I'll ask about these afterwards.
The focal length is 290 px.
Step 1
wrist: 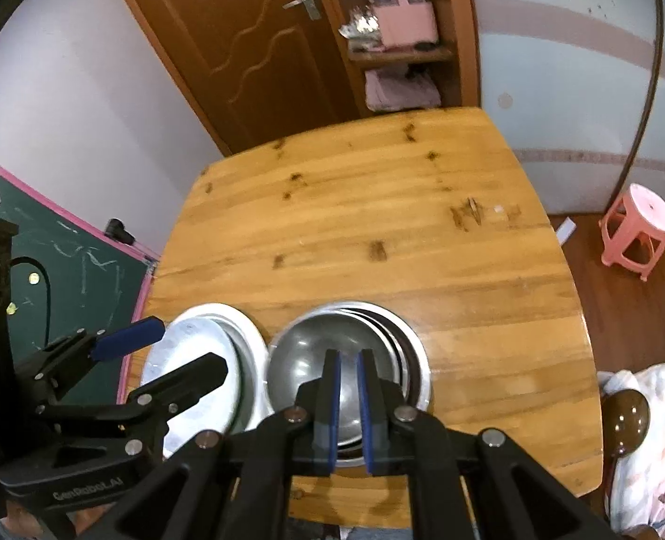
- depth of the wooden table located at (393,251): 14 inches
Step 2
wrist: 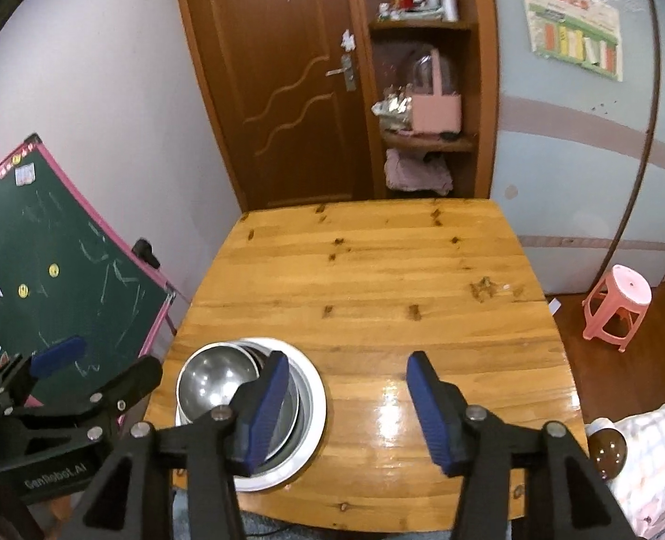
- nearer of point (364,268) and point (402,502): point (402,502)
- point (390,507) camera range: 9 inches
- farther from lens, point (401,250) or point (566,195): point (566,195)
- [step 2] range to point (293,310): 19 inches
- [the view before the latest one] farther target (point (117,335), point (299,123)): point (299,123)
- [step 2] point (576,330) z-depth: 38 inches
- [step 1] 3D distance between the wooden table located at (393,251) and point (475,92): 25 inches
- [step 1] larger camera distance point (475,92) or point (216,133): point (216,133)
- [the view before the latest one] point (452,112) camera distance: 19 inches
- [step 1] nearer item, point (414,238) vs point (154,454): point (154,454)
